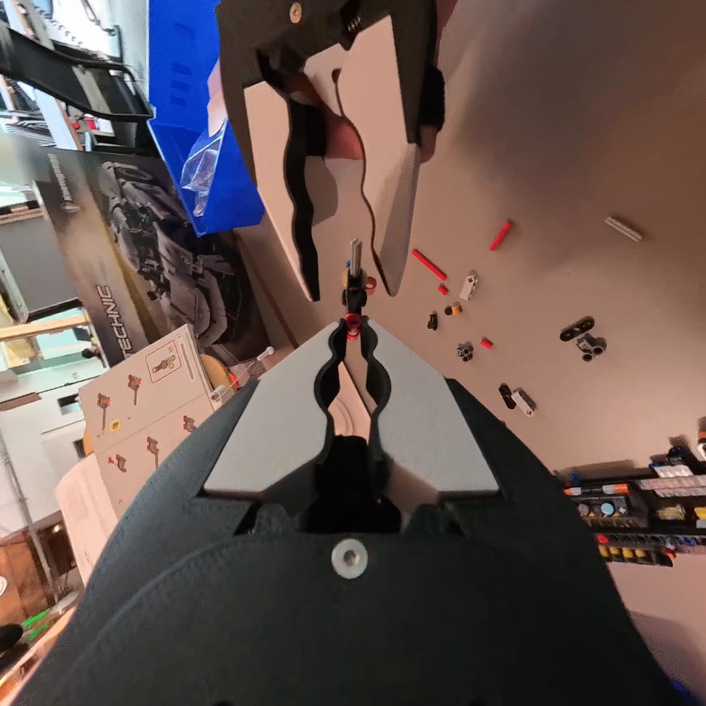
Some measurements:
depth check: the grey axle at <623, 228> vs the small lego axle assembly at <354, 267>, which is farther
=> the grey axle
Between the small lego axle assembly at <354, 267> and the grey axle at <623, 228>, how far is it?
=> around 18 cm
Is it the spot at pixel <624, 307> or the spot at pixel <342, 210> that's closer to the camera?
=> the spot at pixel <624, 307>
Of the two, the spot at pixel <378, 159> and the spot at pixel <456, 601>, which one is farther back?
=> the spot at pixel <378, 159>
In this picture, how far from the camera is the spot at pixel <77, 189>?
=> around 44 cm
